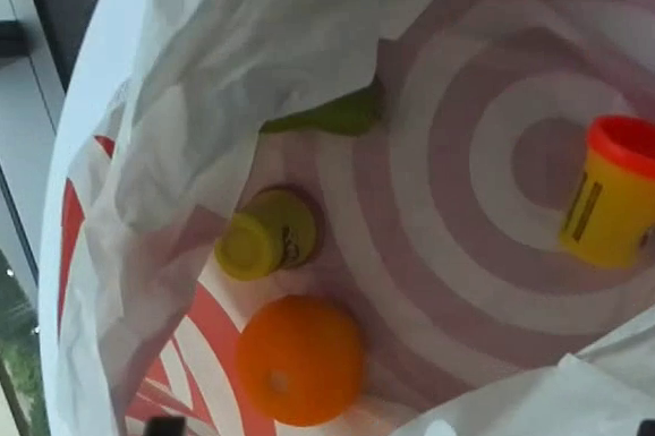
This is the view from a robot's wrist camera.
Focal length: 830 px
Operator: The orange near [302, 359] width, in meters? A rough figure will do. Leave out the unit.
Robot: 0.08
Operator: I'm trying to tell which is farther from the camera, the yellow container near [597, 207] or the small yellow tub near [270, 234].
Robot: small yellow tub
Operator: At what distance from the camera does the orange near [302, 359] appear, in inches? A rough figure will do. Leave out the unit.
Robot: 18
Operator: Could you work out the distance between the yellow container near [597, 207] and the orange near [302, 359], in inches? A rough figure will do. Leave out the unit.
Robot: 7
